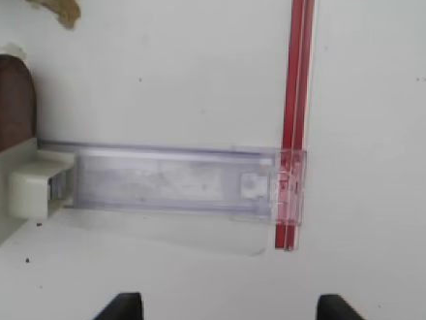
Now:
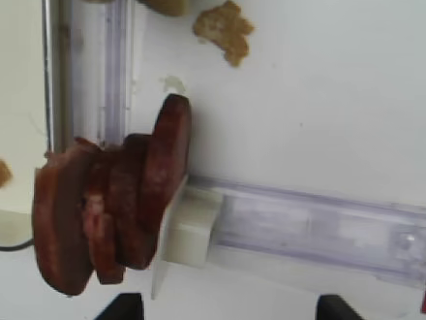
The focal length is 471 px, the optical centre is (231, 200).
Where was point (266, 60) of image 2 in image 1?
[97, 21]
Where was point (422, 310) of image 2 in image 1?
[276, 245]
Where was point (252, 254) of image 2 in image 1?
[114, 211]
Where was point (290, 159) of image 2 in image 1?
[135, 114]
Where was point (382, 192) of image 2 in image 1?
[222, 137]
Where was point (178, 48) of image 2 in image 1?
[12, 16]
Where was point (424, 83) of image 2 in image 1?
[240, 32]
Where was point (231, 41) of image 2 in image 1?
[62, 3]
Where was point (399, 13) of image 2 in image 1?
out of view
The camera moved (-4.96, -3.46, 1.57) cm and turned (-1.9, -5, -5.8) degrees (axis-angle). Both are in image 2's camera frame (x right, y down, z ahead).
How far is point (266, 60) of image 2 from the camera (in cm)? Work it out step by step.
Match in image 1: (97, 21)
Lens distortion: small
With the camera's turn undone = (97, 21) rotated by (1.9, 5, 5.8) degrees = (158, -4)
Disparity in x = 158 - 266 = -108 px
Pixels from centre = 158 - 231 = -73 px
Depth = (focal length * move right - pixels from centre * move ahead) / disparity = (471 * (-4.96) - (-73) * 1.57) / (-108) = (-2336.16 - (-114.61)) / (-108) = -2221.55 / (-108) = 20.6 cm
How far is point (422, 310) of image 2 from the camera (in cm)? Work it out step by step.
Match in image 1: (276, 245)
Lens distortion: small
With the camera's turn undone = (276, 245) rotated by (1.9, 5, 5.8) degrees = (314, 236)
Disparity in x = 314 - 422 = -108 px
Pixels from centre = 314 - 231 = 83 px
Depth = (focal length * move right - pixels from centre * move ahead) / disparity = (471 * (-4.96) - 83 * 1.57) / (-108) = (-2336.16 - 130.31) / (-108) = -2466.47 / (-108) = 22.8 cm
